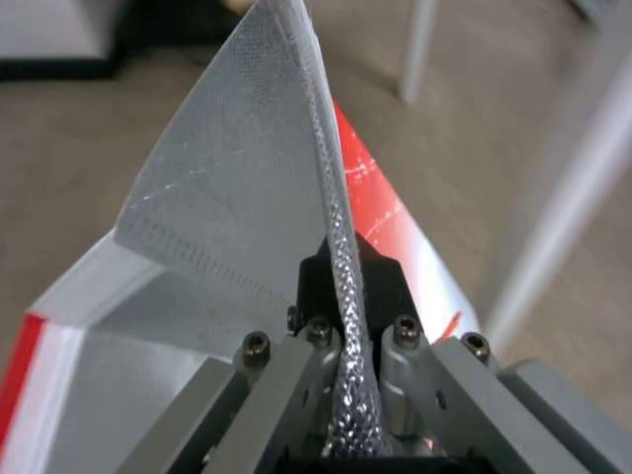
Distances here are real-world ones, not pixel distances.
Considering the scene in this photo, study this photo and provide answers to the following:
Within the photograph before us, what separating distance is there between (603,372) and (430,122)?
48.1 centimetres

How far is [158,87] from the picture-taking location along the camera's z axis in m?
0.860

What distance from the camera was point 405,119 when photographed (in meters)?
0.756

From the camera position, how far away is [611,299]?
1.594 ft

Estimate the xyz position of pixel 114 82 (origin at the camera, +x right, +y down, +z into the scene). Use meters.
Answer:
(-0.565, -0.328, 0.873)

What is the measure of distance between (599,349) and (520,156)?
1.105 ft

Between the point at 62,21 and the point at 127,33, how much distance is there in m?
0.140

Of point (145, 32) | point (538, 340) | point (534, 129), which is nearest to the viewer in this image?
point (538, 340)

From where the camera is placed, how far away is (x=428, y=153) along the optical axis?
0.692 meters

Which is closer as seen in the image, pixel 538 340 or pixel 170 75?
pixel 538 340

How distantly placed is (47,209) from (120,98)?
11.90 inches

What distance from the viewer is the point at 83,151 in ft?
2.421

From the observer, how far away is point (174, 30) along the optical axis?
33.98 inches

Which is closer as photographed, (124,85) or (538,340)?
(538,340)

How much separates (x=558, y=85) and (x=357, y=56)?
1.714 feet

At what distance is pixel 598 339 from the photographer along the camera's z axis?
458 mm

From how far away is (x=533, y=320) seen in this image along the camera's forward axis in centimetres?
48.3

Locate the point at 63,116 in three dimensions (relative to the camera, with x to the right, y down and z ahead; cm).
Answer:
(-65.3, -23.8, 80.6)

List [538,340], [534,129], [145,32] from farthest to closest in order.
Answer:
1. [145,32]
2. [534,129]
3. [538,340]

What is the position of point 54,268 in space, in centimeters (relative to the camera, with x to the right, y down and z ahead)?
(-48.0, 3.8, 57.2)

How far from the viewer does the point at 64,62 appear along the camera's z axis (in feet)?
2.747

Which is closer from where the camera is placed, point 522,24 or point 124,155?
point 124,155

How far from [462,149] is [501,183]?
0.102 meters
